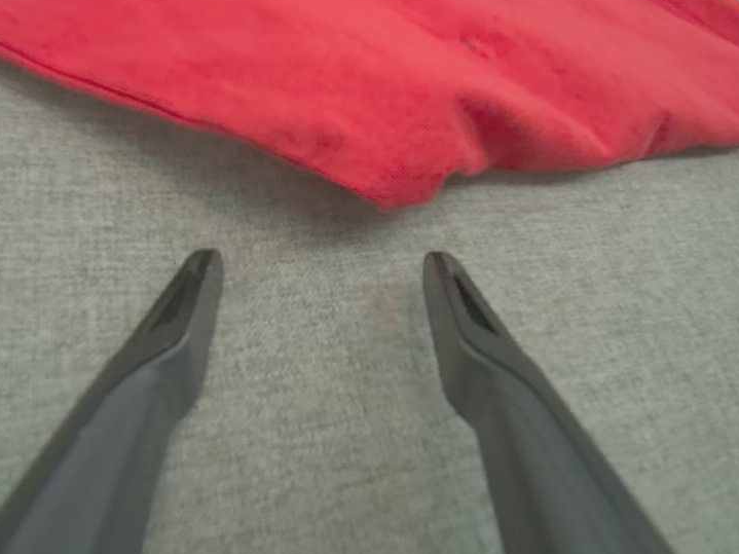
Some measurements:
The camera sees the surface at 122,41 at a depth of 0.10 m.
The photo places the surface at 40,404 at a depth of 0.07 m.
Along the camera's viewing axis, the surface at 213,206 is 0.10 m out.
The surface at 438,233 has a depth from the camera of 0.12 m.
